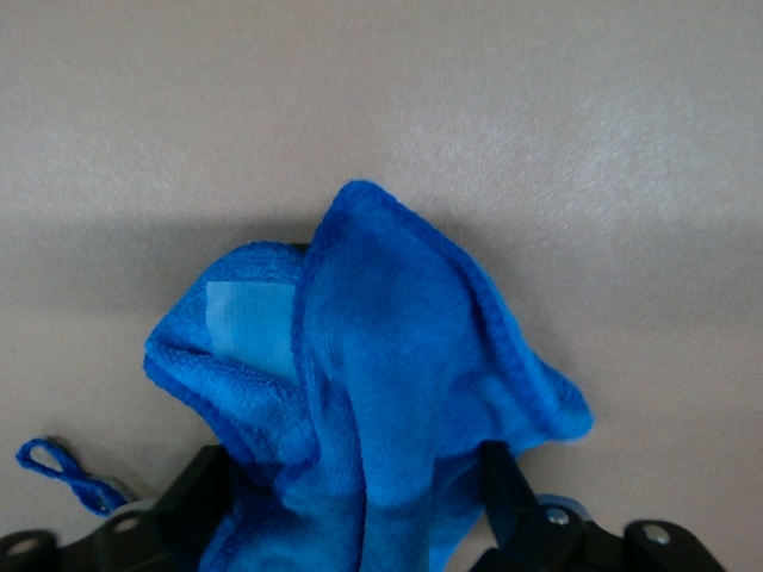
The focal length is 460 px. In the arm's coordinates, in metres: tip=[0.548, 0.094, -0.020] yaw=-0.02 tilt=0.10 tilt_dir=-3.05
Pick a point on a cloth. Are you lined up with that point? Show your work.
Cloth: at (382, 346)
Spot straight below the gripper: (353, 455)
Error right in the image ≈ 0.015 m
Error up in the image ≈ 0.051 m
Image right, in the arm's axes = (cos(yaw), sin(yaw)) = (cos(-0.02), sin(-0.02)) = (1.000, -0.020)
Image up, in the arm's axes = (-sin(yaw), cos(yaw)) = (0.020, 1.000)
Move = error right * image right + error up * image up = 0.015 * (1.000, -0.020) + 0.051 * (0.020, 1.000) = (0.016, 0.051) m
New position = tip + move = (0.548, 0.094) + (0.016, 0.051) = (0.564, 0.145) m
Length of the move = sqrt(0.016^2 + 0.051^2) = 0.053 m
Lined up (within 0.02 m)? 0.053 >= 0.02, so no
